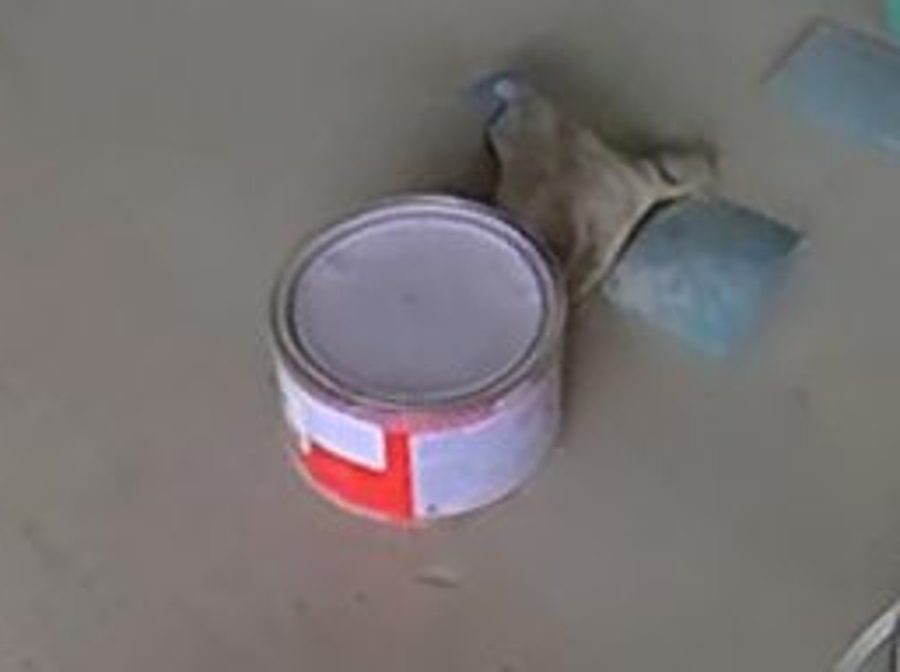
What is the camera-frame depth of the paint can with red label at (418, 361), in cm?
94.2
